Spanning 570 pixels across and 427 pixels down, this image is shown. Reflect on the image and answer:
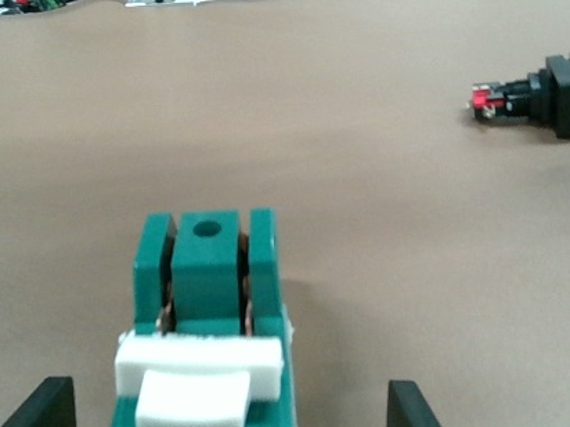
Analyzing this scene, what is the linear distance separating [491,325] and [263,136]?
17.8 cm

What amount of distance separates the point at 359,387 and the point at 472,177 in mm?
146

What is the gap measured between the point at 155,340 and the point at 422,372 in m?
0.090

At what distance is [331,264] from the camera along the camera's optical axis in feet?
0.716

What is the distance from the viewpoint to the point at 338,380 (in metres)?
0.170

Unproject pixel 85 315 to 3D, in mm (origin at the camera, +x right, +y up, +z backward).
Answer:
(-74, -38, -197)

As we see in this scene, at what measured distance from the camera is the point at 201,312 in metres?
0.148

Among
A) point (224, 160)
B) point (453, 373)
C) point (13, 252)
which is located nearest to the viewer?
point (453, 373)

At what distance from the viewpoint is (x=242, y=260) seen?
0.511 feet

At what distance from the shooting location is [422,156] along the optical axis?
29.3cm

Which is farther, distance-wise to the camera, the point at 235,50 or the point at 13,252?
the point at 235,50

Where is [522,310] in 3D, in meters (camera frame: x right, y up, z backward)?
(0.085, -0.035, -0.194)

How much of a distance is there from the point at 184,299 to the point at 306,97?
249mm

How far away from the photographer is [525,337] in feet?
0.602

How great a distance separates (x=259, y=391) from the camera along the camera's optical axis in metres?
0.123

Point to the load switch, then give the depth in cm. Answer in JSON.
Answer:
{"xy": [205, 423], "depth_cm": 11.2}

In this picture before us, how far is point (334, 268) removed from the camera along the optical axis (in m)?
0.217

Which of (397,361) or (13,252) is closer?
(397,361)
